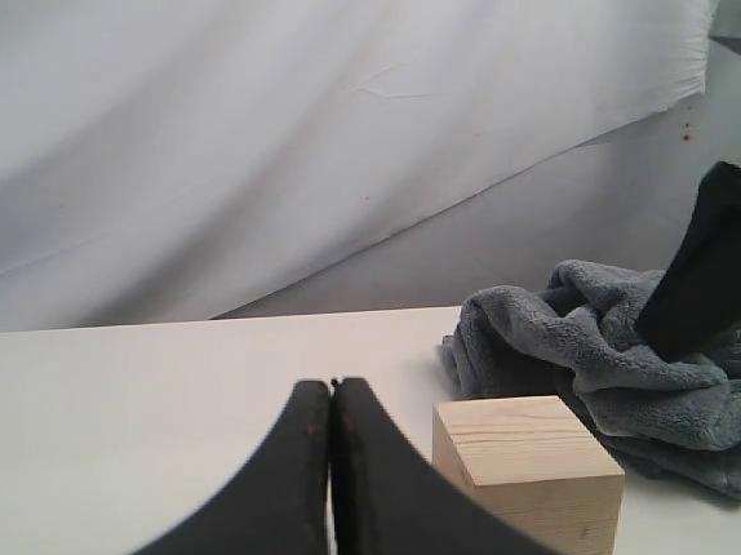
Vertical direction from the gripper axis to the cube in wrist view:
down
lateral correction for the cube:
right: 7.7 cm
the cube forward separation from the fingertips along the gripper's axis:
10.3 cm
